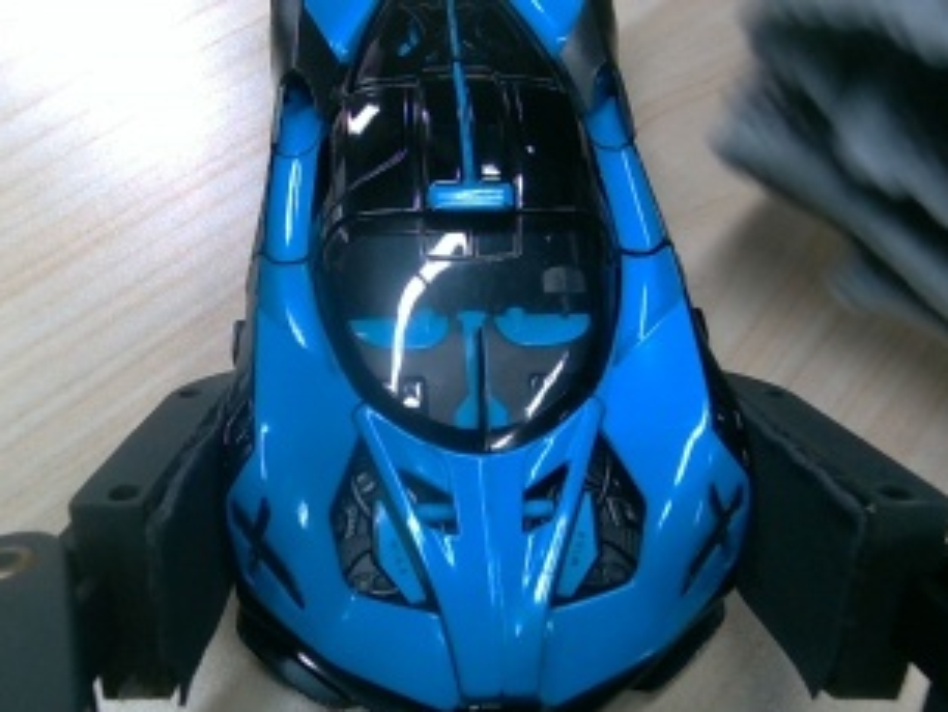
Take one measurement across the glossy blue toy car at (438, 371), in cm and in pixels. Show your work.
Physical span: about 5.6 cm
Endpoints: (237, 371), (719, 371)
Span in pixels = 719 - 237 = 482 px
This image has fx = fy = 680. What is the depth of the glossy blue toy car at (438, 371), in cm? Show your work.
Depth = focal length * physical span / span in pixels = 680 * 5.6 / 482 = 7.9 cm
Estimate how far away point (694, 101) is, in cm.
15.4
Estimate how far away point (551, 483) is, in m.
0.073
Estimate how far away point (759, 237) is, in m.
0.132
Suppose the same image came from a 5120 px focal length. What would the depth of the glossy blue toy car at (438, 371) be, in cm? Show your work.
Depth = focal length * physical span / span in pixels = 5120 * 5.6 / 482 = 59.5 cm
